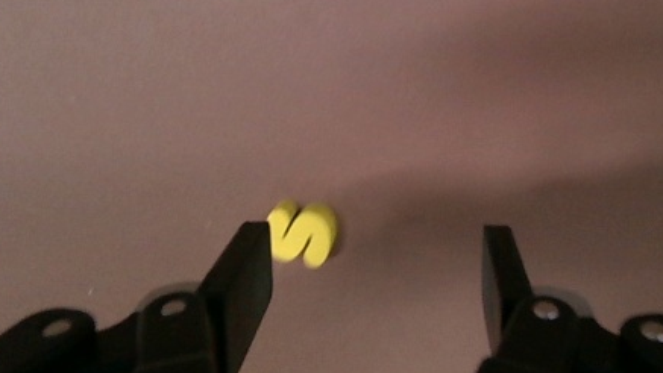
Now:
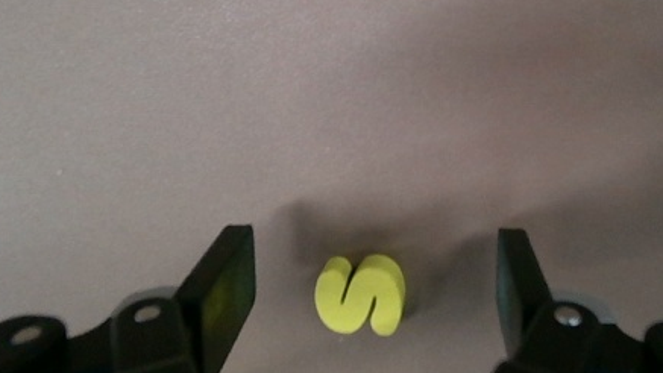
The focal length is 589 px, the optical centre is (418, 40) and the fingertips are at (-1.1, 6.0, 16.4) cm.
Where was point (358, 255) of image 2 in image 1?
[303, 200]
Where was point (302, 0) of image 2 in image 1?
out of view
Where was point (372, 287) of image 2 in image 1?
[310, 227]
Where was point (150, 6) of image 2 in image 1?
out of view
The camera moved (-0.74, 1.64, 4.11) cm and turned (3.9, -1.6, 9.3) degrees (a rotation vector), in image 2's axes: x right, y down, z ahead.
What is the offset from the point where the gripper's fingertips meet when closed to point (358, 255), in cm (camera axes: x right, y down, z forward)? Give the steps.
Same point in image 1: (303, 200)
Lens distortion: small
Without the rotation = (303, 200) rotated by (-3.9, 1.6, -9.3) degrees = (349, 259)
Shift in x = 349 - 358 = -9 px, too small to triangulate
Estimated depth ≈ 16.9 cm
Right of the camera = (x - centre x) · depth / focal length = (358 - 418) · 16.9 / 589 = -1.7 cm
Down from the camera = (y - centre y) · depth / focal length = (255 - 40) · 16.9 / 589 = 6.2 cm
Offset = (right, down, depth) - fingertips = (-1.7, 6.2, 16.9) - (-1.1, 6.0, 16.4) = (-0.6, 0.2, 0.5) cm
Would closing now pinch that exact spot? yes
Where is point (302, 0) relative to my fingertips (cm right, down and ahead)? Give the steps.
Same point in image 1: out of view, so can't triangulate
Estimated depth ≈ 16.4 cm
Right of the camera = (x - centre x) · depth / focal length = (302 - 418) · 16.4 / 589 = -3.2 cm
Down from the camera = (y - centre y) · depth / focal length = (0 - 40) · 16.4 / 589 = -1.1 cm
Offset = (right, down, depth) - fingertips = (-3.2, -1.1, 16.4) - (-1.1, 6.0, 16.4) = (-2.1, -7.1, 0.0) cm
Would closing now pinch that exact spot? no
